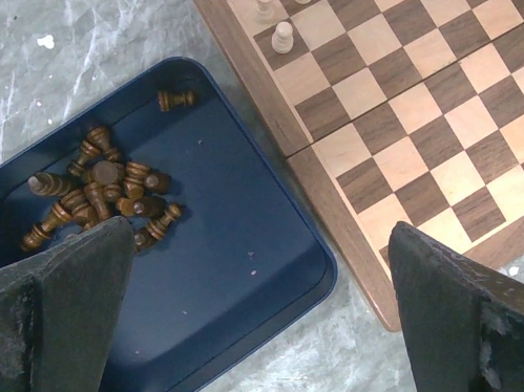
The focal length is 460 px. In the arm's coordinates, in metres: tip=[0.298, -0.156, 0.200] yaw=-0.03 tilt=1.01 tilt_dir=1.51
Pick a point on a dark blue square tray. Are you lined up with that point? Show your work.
Dark blue square tray: at (237, 273)
Going straight down, the gripper lands at: (256, 228)
Offset right in the image ≈ -0.013 m
Offset up in the image ≈ -0.032 m
Image right, in the arm's axes = (cos(yaw), sin(yaw)) = (cos(-0.03), sin(-0.03)) = (1.000, -0.030)
Image up, in the arm's axes = (-sin(yaw), cos(yaw)) = (0.030, 1.000)
Move = offset right × image right + offset up × image up = -0.013 × (1.000, -0.030) + (-0.032) × (0.030, 1.000) = (-0.014, -0.032) m
New position = tip + move = (0.298, -0.156) + (-0.014, -0.032) = (0.284, -0.188) m
Distance to move = √((-0.014)² + (-0.032)²) = 0.035 m
Lined up (within 0.02 m)? 0.035 ≥ 0.02, so no
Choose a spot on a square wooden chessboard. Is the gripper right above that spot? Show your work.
Square wooden chessboard: at (473, 102)
Going straight down, the gripper lands at: (256, 228)
Offset right in the image ≈ 0.157 m
Offset up in the image ≈ 0.094 m
Image right, in the arm's axes = (cos(yaw), sin(yaw)) = (cos(-0.03), sin(-0.03)) = (1.000, -0.030)
Image up, in the arm's axes = (-sin(yaw), cos(yaw)) = (0.030, 1.000)
Move = offset right × image right + offset up × image up = 0.157 × (1.000, -0.030) + 0.094 × (0.030, 1.000) = (0.160, 0.089) m
New position = tip + move = (0.298, -0.156) + (0.160, 0.089) = (0.458, -0.067) m
Distance to move = √(0.160² + 0.089²) = 0.183 m
Lined up (within 0.02 m)? 0.183 ≥ 0.02, so no
